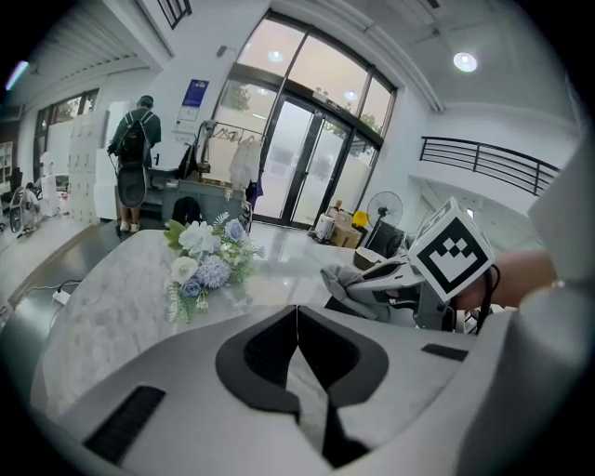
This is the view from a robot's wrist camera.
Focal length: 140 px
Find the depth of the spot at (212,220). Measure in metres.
~1.81 m.
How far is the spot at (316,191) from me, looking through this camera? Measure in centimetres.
~288 cm.
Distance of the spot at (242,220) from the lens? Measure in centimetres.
~214 cm.
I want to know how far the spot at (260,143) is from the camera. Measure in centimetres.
~190 cm.
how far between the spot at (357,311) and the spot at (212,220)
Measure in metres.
~2.08 m.
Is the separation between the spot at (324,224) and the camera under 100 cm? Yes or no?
No.
